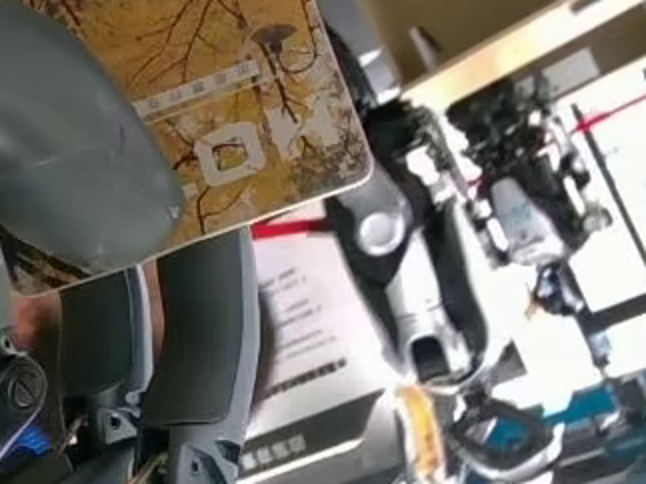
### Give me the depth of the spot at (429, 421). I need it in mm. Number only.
1744

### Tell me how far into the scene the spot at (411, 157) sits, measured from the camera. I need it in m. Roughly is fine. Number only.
1.63

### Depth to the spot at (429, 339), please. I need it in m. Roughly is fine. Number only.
1.54

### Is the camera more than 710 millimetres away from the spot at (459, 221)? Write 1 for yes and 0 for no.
1

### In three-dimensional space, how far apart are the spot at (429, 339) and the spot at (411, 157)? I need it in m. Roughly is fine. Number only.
0.32

